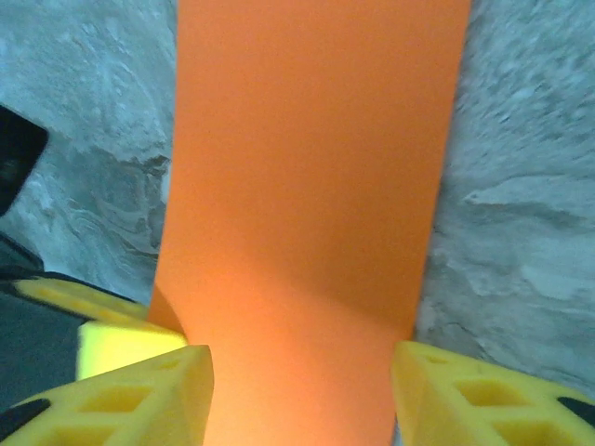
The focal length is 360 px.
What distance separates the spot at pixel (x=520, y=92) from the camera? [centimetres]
7.5 centimetres from the camera.
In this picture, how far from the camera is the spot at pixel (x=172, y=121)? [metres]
Around 0.140 metres.
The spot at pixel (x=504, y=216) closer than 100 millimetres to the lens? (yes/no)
yes
